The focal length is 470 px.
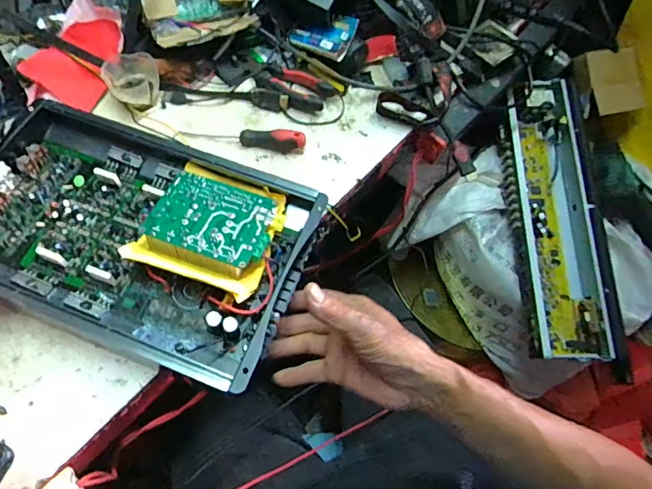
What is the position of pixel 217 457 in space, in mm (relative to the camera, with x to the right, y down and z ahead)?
(-133, 261, 567)

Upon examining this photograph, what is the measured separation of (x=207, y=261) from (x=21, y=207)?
21.5 cm

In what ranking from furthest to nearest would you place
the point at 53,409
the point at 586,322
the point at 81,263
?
the point at 586,322
the point at 81,263
the point at 53,409

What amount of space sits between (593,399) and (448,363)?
0.593 meters

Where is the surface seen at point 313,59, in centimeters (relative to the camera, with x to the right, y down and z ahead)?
(-1.7, -23.8, 60.3)

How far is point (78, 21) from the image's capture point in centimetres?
57.2

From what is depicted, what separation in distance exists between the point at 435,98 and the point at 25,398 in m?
0.546

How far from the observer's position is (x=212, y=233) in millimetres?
445

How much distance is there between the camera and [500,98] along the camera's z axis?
27.38 inches

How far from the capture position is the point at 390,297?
0.797 meters

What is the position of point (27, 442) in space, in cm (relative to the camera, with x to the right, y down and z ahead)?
(-25.6, 17.0, 38.9)

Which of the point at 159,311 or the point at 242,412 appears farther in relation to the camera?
the point at 242,412

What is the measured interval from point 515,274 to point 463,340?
173mm

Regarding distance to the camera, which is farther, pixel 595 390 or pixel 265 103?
pixel 595 390

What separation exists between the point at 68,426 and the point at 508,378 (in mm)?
660

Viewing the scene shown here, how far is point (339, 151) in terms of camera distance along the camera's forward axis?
1.863 ft

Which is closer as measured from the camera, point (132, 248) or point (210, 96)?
point (132, 248)

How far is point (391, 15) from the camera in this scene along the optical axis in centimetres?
56.8

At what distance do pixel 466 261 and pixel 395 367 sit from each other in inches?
13.57

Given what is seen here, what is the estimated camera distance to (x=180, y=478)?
0.572 meters

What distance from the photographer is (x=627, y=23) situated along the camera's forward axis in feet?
2.468

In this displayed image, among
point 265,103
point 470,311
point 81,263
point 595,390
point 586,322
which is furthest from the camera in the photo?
point 595,390

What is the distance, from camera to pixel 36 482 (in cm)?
37.6
